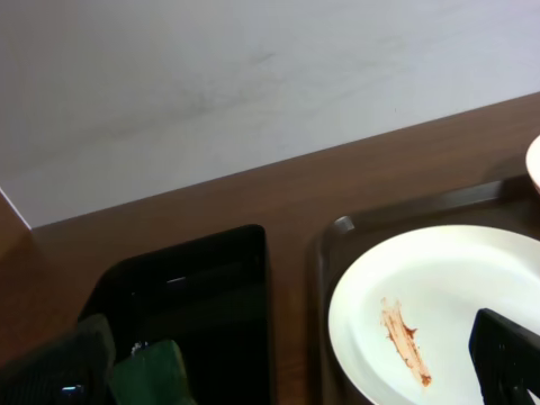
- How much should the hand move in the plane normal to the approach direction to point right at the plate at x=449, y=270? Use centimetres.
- right: 13.4 cm, down: 11.8 cm
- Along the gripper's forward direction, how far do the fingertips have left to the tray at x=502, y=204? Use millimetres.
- 265 mm
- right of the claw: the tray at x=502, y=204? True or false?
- true
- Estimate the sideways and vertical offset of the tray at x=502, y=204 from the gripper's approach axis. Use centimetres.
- right: 21.4 cm, down: 9.3 cm
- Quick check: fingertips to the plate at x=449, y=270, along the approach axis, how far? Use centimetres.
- 18.5 cm
